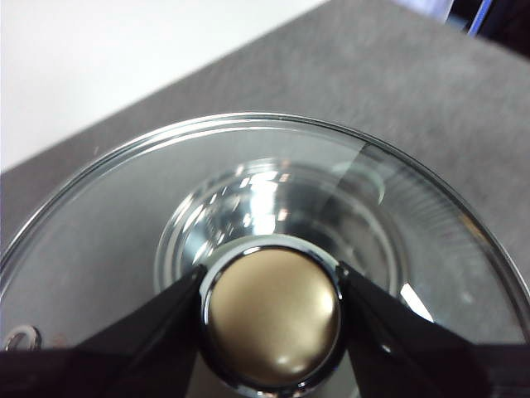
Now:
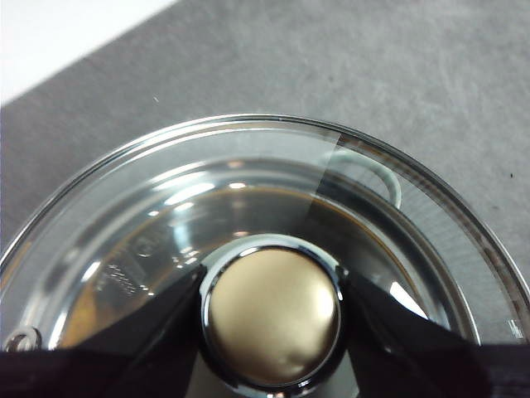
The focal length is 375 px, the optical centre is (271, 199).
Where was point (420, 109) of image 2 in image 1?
[422, 142]
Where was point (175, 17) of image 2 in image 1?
[243, 57]
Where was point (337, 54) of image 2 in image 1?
[363, 95]
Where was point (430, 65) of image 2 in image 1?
[435, 109]
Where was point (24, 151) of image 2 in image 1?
hidden
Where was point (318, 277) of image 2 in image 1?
moved
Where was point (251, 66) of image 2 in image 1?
[296, 99]
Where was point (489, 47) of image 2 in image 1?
[486, 99]
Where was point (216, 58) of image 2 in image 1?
[271, 91]
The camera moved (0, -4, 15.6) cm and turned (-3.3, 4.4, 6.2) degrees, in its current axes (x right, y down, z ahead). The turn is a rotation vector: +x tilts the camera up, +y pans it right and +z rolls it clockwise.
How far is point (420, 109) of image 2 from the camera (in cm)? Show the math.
Same point in image 1: (422, 142)
Lens distortion: small
Corrected for the turn = (422, 142) rotated by (3.3, -4.4, -6.2) degrees = (383, 107)
Shift in x = 383 - 420 = -37 px
Pixels from centre = 383 - 271 = 112 px
Depth = (focal length * move right - pixels from centre * move ahead) / shift = (375 * 0 - 112 * 15.6) / (-37) = (0 - 1747.2) / (-37) = -1747.2 / (-37) = 47.2 cm
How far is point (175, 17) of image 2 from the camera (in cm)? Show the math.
Same point in image 1: (243, 57)
Lens distortion: small
Corrected for the turn = (243, 57) rotated by (3.3, -4.4, -6.2) degrees = (196, 36)
Shift in x = 196 - 175 = 21 px
Pixels from centre = 196 - 271 = -75 px
Depth = (focal length * move right - pixels from centre * move ahead) / shift = (375 * 0 - (-75) * 15.6) / 21 = (0 - (-1170)) / 21 = 1170 / 21 = 55.7 cm
